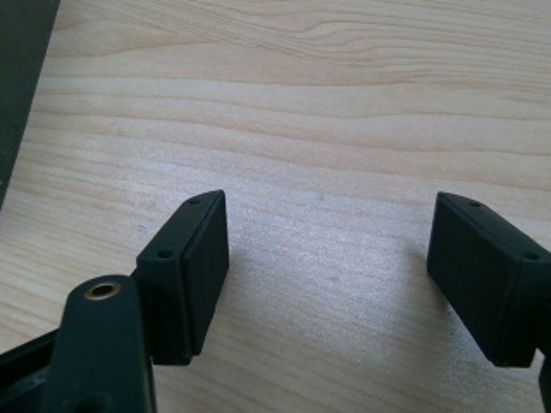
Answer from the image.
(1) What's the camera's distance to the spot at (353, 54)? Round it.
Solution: Approx. 15 centimetres.
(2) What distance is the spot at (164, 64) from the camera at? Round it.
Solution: Approx. 15 centimetres.
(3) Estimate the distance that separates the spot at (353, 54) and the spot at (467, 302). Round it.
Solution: Approx. 11 centimetres.
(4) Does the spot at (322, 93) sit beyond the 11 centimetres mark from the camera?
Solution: Yes.
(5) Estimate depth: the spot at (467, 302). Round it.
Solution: Approx. 8 centimetres.
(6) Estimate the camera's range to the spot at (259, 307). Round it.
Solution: Approx. 10 centimetres.
